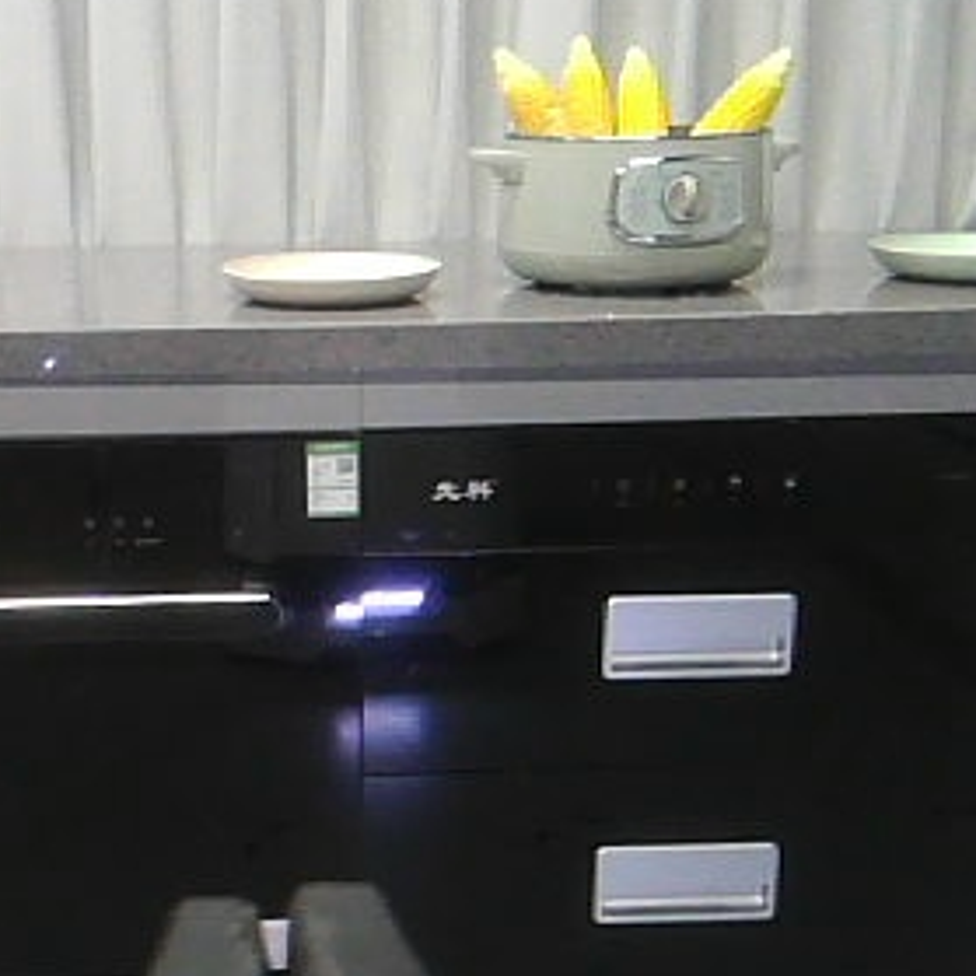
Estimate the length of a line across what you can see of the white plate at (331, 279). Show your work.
Real size ≈ 17.3 cm
Edge pixels: (229, 279), (432, 279)
Size in the image = 432 - 229 = 203 px
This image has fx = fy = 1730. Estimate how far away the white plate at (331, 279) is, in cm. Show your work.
Distance = focal length · real size / size in the image = 1730 · 17.3 / 203 = 147.4 cm
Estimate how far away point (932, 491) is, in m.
1.449
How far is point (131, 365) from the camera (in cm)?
138.9
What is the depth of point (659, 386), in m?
1.416
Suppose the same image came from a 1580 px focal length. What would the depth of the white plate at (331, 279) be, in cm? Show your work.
Distance = focal length · real size / size in the image = 1580 · 17.3 / 203 = 134.7 cm
